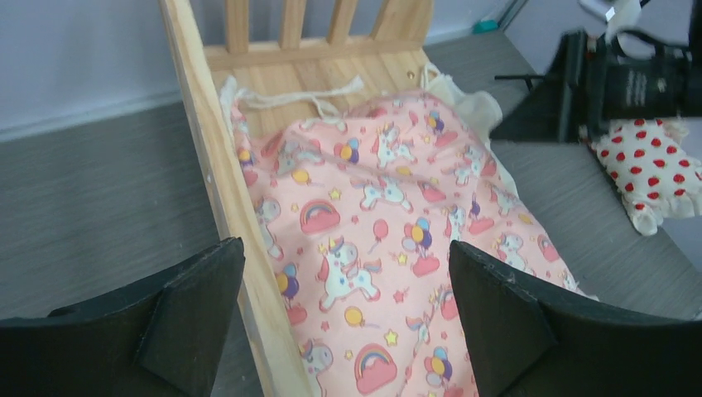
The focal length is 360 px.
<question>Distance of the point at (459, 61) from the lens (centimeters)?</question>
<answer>76.8 cm</answer>
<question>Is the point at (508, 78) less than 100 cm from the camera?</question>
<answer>Yes</answer>
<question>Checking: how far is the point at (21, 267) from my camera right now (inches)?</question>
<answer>16.5 in</answer>
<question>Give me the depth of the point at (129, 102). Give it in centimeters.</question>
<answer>54.2 cm</answer>
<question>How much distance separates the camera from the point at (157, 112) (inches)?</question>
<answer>21.5 in</answer>
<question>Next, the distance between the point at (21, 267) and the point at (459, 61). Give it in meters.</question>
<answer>0.808 m</answer>
